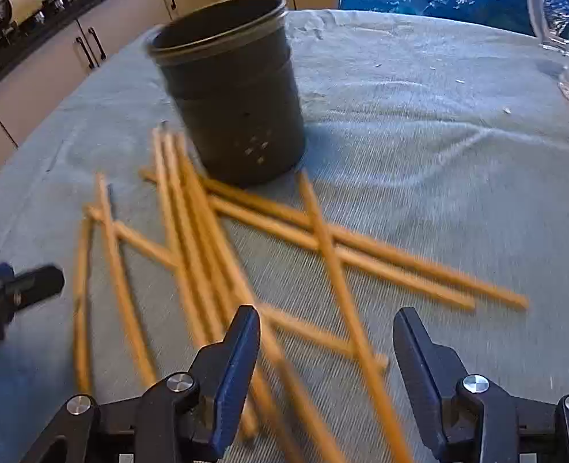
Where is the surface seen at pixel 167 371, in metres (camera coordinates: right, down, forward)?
(-0.061, 0.070, 0.163)

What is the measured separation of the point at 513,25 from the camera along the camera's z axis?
0.336 metres

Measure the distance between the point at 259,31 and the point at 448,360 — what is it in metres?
0.160

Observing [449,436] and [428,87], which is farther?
[428,87]

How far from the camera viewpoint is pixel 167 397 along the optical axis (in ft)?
0.241

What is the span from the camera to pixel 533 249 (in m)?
0.155

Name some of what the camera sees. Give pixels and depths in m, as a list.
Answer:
- dark cup (232, 89): 0.171 m
- chopsticks (228, 285): 0.179 m

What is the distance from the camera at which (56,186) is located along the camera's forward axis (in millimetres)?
286

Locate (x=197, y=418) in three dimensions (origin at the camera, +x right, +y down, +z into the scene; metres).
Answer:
(-0.021, 0.043, 0.072)

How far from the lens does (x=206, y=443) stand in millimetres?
66

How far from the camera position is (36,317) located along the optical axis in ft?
0.660

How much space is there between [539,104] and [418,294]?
202 mm

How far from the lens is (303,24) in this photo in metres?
0.369

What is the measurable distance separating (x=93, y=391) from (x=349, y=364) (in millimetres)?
142

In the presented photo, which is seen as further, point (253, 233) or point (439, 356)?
point (253, 233)

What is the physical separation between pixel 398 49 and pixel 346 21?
9.9 centimetres

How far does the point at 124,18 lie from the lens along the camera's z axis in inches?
39.36

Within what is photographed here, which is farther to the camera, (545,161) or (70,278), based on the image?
(70,278)
